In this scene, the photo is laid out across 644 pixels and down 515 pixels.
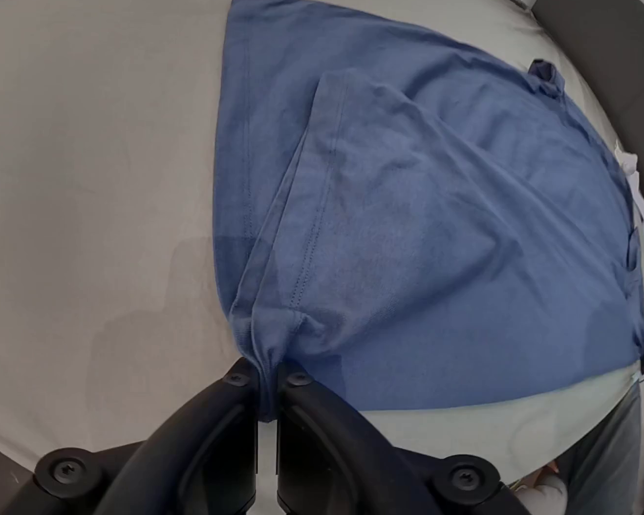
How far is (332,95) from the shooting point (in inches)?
6.49

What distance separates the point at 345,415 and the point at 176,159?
15.8 centimetres

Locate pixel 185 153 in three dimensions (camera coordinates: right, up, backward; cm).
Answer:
(-8.1, 6.3, -14.6)

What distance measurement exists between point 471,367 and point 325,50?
0.257 m

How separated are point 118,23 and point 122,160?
0.575 ft

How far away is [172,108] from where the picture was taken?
0.484ft

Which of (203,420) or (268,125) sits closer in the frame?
(203,420)

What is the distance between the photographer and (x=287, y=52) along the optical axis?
17.2cm

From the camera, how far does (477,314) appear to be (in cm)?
17.5

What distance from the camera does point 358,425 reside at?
7.0 cm

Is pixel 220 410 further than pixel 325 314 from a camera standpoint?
No

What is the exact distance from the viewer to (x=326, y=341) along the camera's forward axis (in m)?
0.141

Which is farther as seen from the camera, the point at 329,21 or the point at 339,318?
the point at 329,21

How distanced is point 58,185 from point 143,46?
0.135 metres

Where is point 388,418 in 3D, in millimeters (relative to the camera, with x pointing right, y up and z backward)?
(46, -103, -160)

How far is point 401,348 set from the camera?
0.163 meters

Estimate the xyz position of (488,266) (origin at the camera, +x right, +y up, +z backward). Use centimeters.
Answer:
(12.0, -0.8, -17.9)

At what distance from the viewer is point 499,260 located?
18.3 centimetres

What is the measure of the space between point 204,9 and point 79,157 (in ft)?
0.603

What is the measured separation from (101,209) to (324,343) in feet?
0.489

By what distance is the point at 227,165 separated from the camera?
0.147 meters
